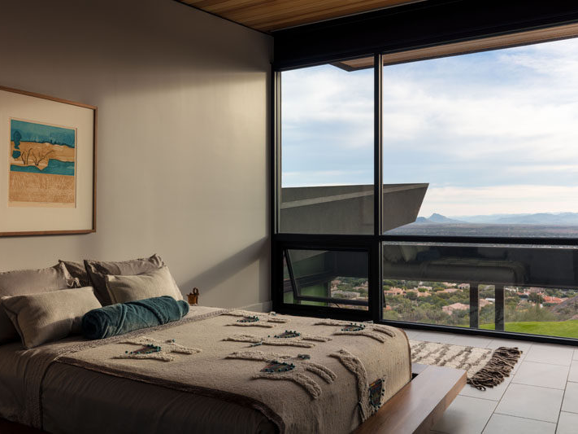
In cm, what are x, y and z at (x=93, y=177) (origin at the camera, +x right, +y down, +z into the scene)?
(-147, -30, 425)

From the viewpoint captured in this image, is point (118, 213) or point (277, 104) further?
point (277, 104)

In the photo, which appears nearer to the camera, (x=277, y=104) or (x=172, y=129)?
(x=172, y=129)

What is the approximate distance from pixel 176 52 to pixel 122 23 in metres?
0.64

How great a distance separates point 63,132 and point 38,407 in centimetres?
215

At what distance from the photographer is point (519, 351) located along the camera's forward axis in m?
4.59

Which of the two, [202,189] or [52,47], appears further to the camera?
[202,189]

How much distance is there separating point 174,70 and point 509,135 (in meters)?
3.08

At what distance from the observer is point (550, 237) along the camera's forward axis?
4.92 m

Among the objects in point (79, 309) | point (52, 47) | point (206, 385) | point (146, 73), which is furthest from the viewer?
point (146, 73)

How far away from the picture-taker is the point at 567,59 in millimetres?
4951

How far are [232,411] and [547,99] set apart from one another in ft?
13.9

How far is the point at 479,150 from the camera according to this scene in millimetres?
5301

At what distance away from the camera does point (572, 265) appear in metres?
4.89

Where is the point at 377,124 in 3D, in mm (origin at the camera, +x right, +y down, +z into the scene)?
(887, -921, 5694)

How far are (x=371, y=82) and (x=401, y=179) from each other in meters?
1.05

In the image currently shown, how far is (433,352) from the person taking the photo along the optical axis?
178 inches

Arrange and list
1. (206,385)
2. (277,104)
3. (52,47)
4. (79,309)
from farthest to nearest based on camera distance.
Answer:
1. (277,104)
2. (52,47)
3. (79,309)
4. (206,385)

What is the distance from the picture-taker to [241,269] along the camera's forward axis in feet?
19.2

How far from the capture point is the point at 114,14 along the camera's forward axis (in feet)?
14.7

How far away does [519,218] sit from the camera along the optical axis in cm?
511

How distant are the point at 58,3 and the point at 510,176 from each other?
4.00 metres

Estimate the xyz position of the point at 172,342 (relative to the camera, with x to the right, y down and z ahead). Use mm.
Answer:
(-599, 645, 2909)
